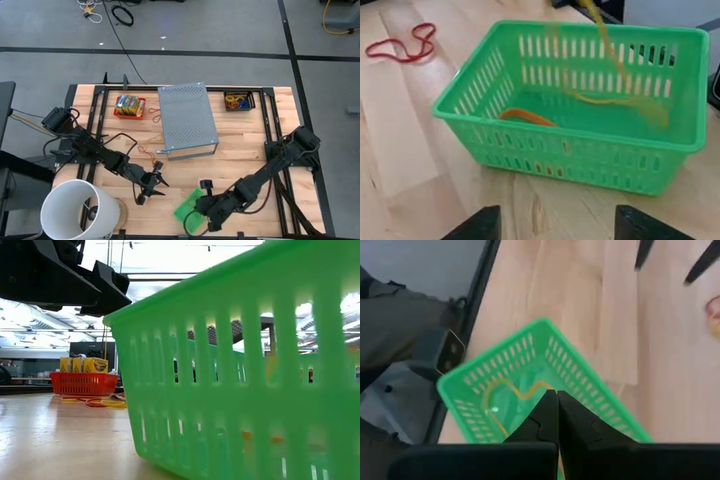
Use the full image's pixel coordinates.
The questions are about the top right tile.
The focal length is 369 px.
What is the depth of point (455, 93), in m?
0.237
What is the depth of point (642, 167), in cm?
20.0
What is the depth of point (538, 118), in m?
0.284
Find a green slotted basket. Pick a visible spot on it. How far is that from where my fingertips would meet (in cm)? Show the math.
Where the fingertips would meet: pixel (560, 225), depth ≈ 11.0 cm
Green slotted basket: pixel (581, 146), depth ≈ 20.1 cm
Ahead = object depth - fingertip depth = 20.1 - 11.0 = 9.1 cm
Right of the fingertips ≈ 1.9 cm
Down from the fingertips ≈ -2.6 cm
Distance = √(ahead² + right² + down²) = √(9.1² + 1.9² + (-2.6)²) = 9.7 cm
